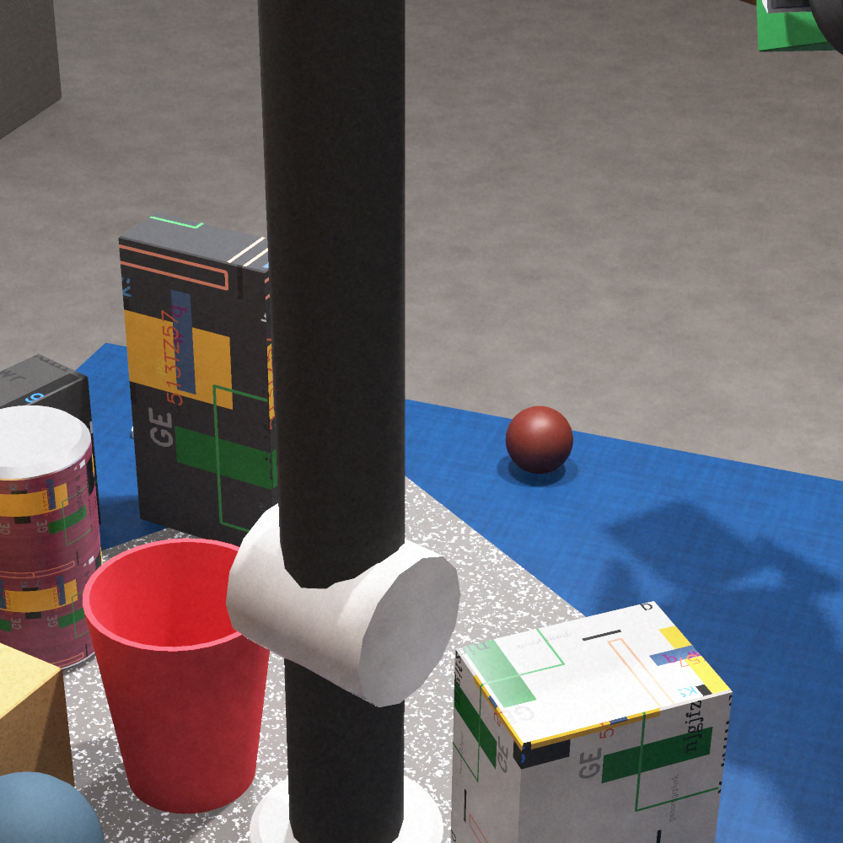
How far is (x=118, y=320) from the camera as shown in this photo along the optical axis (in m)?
2.75

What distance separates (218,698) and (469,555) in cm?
25.3

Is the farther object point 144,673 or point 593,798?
point 144,673

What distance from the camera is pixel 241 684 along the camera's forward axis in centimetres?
82.6

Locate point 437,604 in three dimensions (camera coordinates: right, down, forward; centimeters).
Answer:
(0.6, 7.1, 73.8)

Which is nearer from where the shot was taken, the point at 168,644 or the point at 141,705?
the point at 141,705

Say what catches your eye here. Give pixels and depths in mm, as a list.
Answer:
- cup (177, 691): 811 mm
- ball (539, 439): 1093 mm

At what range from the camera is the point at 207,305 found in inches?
38.28

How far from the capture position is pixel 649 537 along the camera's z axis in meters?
1.06

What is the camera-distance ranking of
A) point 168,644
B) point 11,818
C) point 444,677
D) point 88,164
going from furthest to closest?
point 88,164
point 444,677
point 168,644
point 11,818

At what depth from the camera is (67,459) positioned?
0.89m

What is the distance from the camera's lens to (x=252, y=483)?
1014 millimetres

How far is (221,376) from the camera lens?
990 mm

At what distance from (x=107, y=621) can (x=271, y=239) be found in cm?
26.5

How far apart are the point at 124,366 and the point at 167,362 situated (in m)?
0.23

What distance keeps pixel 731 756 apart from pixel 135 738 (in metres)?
0.28

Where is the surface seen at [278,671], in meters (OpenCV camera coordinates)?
(-0.072, 0.125, 0.950)

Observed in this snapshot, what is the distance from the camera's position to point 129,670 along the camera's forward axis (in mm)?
810
